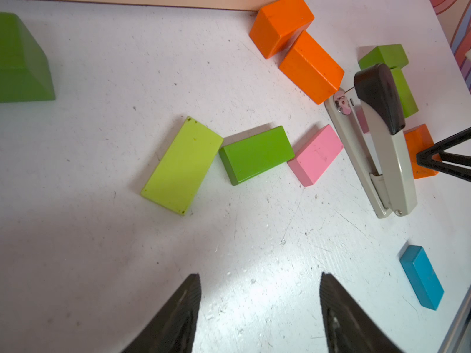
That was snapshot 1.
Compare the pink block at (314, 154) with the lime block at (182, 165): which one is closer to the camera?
The lime block

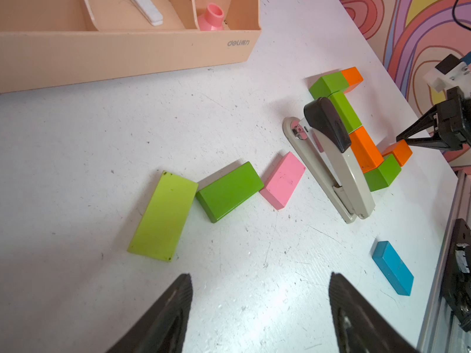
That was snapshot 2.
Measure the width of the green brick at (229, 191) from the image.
2.8 cm

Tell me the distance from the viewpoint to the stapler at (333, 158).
22.8 cm

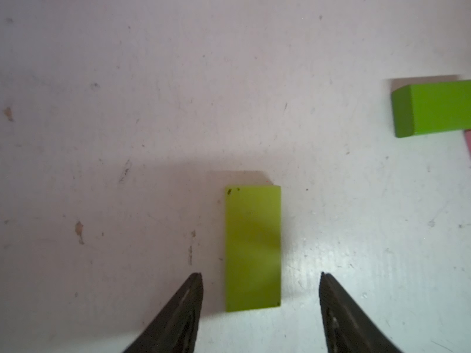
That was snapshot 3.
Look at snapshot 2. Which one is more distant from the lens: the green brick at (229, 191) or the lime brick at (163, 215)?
The green brick

